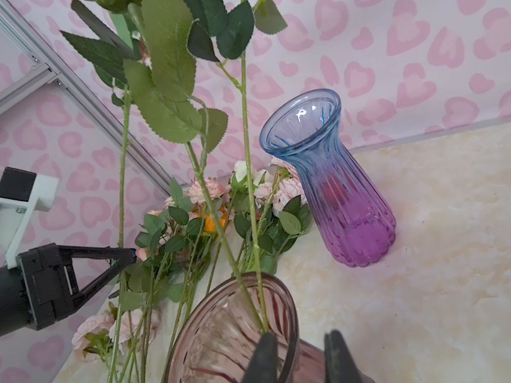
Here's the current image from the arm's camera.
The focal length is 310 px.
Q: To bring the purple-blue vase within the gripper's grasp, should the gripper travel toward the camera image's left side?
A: no
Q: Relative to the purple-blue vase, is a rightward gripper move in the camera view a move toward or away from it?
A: toward
